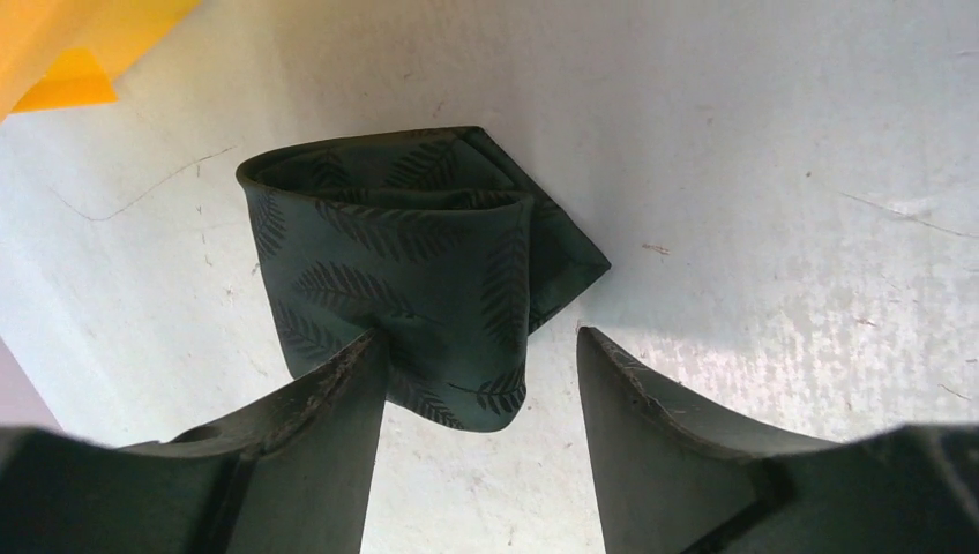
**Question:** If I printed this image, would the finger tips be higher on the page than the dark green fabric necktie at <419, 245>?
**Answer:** no

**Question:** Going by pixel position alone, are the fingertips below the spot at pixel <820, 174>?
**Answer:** yes

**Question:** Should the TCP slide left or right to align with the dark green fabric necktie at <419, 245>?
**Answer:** left

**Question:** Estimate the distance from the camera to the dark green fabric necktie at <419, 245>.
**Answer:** 123 mm

